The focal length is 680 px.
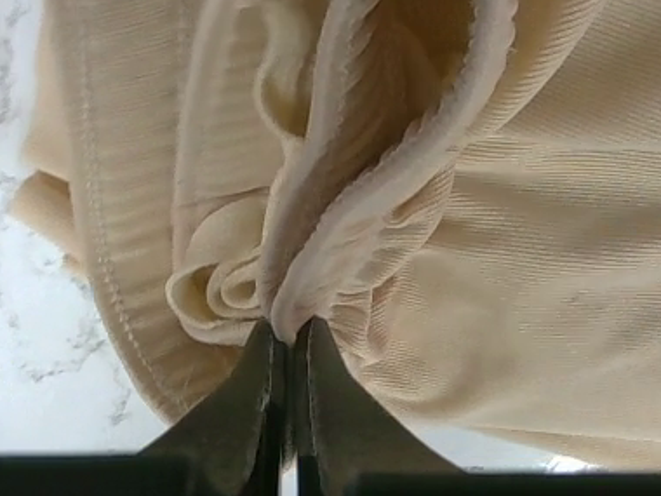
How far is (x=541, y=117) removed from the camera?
0.16 meters

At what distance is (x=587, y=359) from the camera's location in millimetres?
196

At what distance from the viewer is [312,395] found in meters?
0.10

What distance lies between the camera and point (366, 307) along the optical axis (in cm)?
18.3

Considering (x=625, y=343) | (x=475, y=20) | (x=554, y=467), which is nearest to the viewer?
(x=475, y=20)

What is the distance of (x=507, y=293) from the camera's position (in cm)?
18.6

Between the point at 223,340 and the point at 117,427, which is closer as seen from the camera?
the point at 223,340

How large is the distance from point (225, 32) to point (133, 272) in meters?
0.06

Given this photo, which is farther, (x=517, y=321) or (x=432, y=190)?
(x=517, y=321)

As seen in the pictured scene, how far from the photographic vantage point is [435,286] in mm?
189

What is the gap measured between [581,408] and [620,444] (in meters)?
0.02

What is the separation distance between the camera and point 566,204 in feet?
0.56

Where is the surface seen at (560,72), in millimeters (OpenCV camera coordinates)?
(50, -38, 151)

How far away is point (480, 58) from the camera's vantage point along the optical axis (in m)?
0.13

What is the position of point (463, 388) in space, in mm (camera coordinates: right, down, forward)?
(39, 42, 205)

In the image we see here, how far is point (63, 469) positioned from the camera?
0.03m

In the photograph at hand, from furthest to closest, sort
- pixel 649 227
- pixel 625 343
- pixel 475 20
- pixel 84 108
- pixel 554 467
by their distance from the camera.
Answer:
1. pixel 554 467
2. pixel 625 343
3. pixel 649 227
4. pixel 84 108
5. pixel 475 20

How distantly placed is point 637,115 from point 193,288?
10.8cm

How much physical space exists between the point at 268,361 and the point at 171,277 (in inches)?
2.24

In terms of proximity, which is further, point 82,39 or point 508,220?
point 508,220

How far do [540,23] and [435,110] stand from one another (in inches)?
1.06

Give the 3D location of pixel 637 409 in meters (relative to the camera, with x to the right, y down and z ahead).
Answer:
(0.091, 0.048, 0.205)

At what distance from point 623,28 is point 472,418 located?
0.394ft
